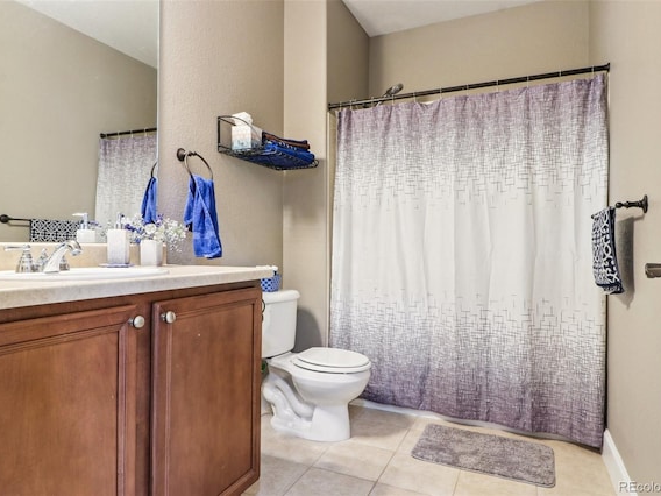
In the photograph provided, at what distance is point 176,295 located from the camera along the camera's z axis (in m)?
1.27

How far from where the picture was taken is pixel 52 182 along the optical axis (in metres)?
1.50

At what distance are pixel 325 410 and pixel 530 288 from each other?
4.03 ft

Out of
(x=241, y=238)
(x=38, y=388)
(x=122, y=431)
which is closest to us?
(x=38, y=388)

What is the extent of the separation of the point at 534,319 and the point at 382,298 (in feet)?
2.67

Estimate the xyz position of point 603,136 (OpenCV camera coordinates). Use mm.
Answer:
(1310, -534, 2138)

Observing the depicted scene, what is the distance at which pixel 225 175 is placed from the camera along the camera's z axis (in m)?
2.30

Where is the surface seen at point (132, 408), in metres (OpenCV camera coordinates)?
(-0.50, 0.41, 1.10)

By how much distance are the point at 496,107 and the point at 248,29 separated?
143 centimetres

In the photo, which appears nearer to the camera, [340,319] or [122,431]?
[122,431]

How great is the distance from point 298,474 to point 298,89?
7.10 ft

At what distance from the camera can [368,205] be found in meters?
2.62

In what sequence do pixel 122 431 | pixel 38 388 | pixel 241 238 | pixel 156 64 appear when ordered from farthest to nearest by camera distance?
pixel 241 238 → pixel 156 64 → pixel 122 431 → pixel 38 388

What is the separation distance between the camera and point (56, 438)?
0.94m

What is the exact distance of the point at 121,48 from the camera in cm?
175

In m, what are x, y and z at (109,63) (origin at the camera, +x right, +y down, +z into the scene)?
(-0.87, -0.73, 1.71)

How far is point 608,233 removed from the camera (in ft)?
5.63

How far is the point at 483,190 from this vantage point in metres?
2.38

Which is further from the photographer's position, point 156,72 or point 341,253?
point 341,253

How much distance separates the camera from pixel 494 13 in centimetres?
304

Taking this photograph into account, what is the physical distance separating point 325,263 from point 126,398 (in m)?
1.71

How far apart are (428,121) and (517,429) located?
5.66 feet
